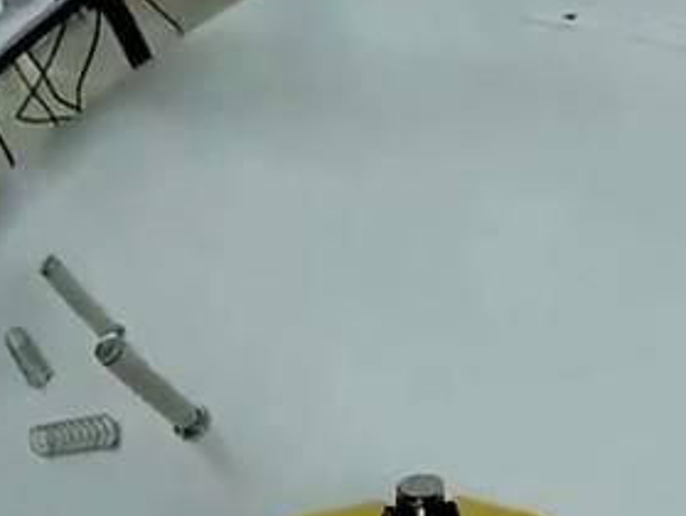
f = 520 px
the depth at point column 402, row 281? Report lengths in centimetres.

22.3 cm

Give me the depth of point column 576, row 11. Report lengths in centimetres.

36.8 cm

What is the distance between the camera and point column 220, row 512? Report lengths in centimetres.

17.4 cm

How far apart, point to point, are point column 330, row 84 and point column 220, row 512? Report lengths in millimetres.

309 mm

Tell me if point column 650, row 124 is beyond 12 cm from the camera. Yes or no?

yes

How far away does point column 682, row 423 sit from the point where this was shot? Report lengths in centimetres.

13.9 cm

